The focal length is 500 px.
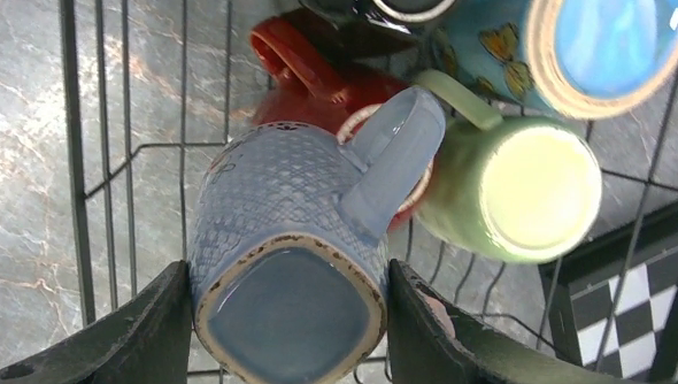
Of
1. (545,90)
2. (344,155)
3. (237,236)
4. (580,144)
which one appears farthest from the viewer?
(580,144)

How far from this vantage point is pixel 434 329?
9.3 cm

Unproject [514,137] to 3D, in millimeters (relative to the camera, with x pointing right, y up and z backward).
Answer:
(91, 28, -269)

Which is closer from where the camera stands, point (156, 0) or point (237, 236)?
point (237, 236)

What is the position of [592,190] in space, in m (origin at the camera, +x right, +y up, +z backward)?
(0.136, 0.001, -0.279)

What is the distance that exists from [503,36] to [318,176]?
0.162 meters

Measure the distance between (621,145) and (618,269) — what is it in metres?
0.102

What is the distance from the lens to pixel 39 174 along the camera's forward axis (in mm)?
305

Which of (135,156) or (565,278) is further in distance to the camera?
(565,278)

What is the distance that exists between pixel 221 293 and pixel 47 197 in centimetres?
25.6

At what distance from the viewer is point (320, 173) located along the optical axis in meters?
0.133

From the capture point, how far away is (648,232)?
43.7cm

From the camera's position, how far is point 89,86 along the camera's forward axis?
0.301m

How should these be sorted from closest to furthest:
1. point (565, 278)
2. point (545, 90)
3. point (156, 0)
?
point (545, 90), point (156, 0), point (565, 278)

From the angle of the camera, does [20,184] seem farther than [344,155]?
Yes

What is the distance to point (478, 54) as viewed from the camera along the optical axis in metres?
0.278

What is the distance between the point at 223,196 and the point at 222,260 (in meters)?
0.022

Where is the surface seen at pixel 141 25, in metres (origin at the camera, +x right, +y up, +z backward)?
(-0.123, 0.103, -0.301)

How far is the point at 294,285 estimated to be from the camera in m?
0.117

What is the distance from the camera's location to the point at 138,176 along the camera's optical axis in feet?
1.062

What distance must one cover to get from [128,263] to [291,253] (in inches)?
10.38

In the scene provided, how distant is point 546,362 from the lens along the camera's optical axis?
3.11 inches

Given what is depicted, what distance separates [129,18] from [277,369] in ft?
0.843
